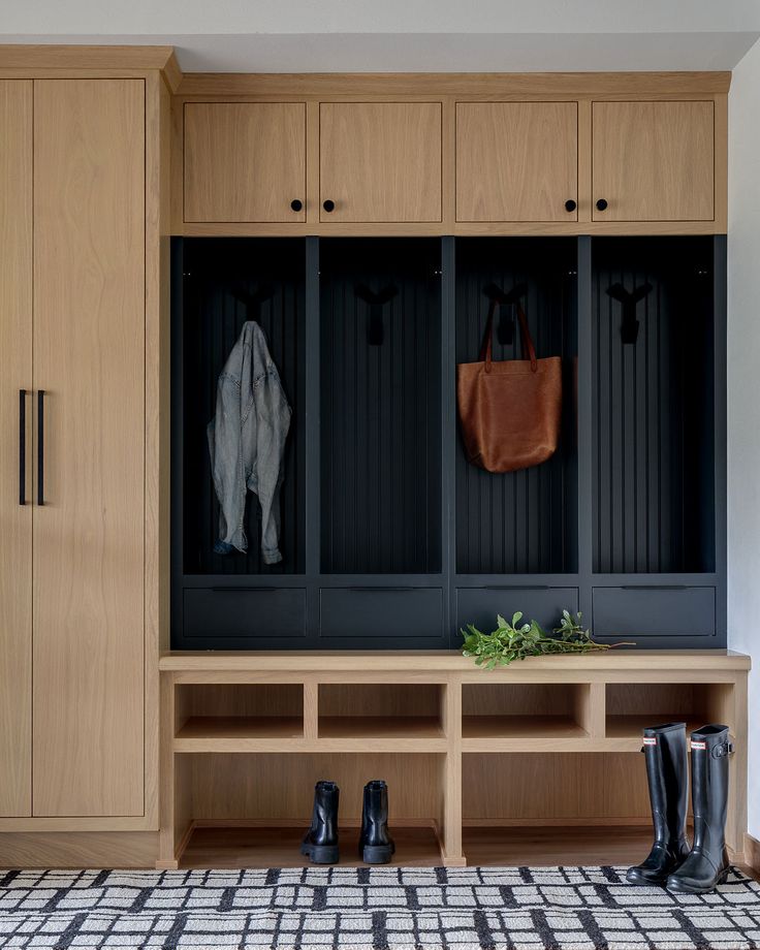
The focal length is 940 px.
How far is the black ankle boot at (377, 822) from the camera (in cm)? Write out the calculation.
Edges: (377, 780), (377, 865)
True size ~ 26.5 cm
Size in the image = 865 - 780 = 85 px
Depth = focal length * true size / size in the image = 940 * 26.5 / 85 = 293.1 cm
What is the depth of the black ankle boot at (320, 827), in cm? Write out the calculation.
Edges: (320, 780), (320, 864)
True size ~ 26.2 cm
Size in the image = 864 - 780 = 84 px
Depth = focal length * true size / size in the image = 940 * 26.2 / 84 = 293.2 cm
